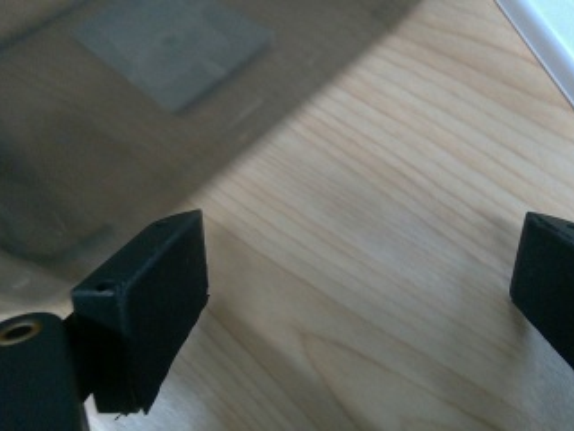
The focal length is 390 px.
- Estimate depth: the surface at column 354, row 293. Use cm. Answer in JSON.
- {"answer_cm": 10.4}
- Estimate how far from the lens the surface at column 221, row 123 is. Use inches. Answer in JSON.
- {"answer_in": 5.4}
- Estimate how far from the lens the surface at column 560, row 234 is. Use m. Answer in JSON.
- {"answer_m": 0.072}
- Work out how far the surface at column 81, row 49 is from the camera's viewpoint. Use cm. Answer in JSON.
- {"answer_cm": 16.3}
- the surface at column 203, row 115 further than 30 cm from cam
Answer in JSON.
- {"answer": false}
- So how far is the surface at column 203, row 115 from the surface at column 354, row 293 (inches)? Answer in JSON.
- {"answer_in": 3.2}
